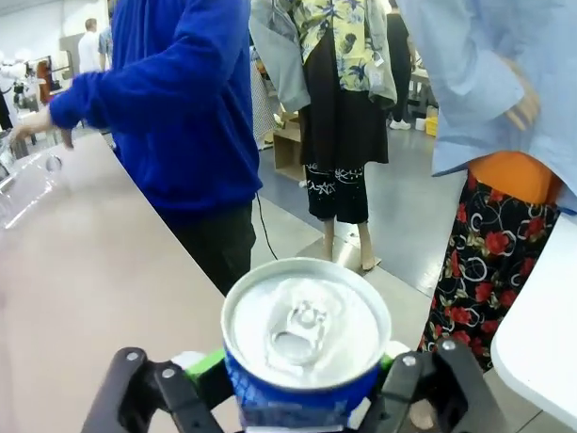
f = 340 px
- the surface at (397, 233) vs the surface at (381, 101) depth delta (m): 0.7
- camera depth of the surface at (308, 34) (m): 1.2
- relative depth the surface at (421, 149) wrt the surface at (49, 241) (m): 3.0
